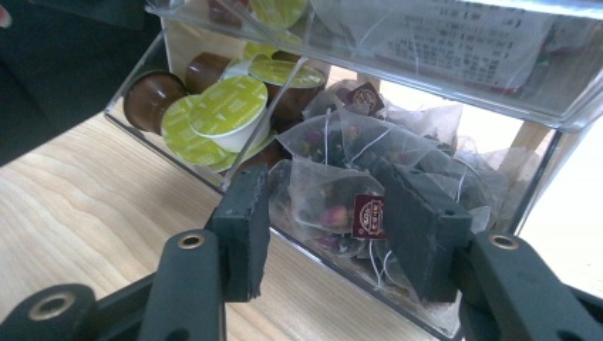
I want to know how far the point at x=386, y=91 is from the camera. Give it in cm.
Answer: 21.0 cm
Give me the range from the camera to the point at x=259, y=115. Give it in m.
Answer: 0.183 m
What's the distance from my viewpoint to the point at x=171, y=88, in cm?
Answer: 23.4 cm
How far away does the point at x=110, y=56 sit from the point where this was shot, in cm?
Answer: 93.5 cm
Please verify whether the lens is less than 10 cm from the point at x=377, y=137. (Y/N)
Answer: N
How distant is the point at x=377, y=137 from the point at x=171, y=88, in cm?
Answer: 16.0 cm
